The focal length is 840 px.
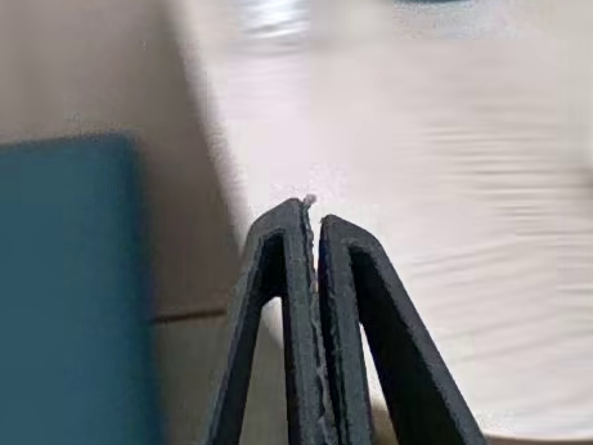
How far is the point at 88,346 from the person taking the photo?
0.95 meters

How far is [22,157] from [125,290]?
498mm

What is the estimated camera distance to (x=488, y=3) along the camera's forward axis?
1146 millimetres

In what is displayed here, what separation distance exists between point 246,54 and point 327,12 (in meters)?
0.19

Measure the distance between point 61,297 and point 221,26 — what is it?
404mm

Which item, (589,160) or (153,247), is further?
(153,247)

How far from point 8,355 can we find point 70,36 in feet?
2.47

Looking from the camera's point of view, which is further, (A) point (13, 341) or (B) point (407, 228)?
(A) point (13, 341)

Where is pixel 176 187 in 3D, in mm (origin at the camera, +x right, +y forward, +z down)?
(-251, 1708, -72)

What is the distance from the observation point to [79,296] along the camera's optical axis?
1047mm

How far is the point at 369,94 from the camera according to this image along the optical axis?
0.86 meters

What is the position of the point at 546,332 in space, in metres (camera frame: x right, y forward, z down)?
(0.144, 0.502, 0.065)

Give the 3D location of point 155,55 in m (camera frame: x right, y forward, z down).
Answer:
(-0.269, 1.561, -0.309)

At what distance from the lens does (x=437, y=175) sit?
69.0cm

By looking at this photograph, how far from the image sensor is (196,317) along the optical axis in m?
1.86

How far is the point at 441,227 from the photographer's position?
0.62 m

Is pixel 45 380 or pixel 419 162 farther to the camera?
pixel 45 380

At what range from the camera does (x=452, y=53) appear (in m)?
0.96

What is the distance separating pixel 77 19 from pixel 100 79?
11.8 cm

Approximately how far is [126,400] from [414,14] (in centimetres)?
61.6

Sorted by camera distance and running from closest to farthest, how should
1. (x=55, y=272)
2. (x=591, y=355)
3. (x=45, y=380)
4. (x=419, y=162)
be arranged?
(x=591, y=355)
(x=419, y=162)
(x=45, y=380)
(x=55, y=272)

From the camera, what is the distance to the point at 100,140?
1.51m

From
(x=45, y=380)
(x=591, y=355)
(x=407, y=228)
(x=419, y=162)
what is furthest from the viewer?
(x=45, y=380)
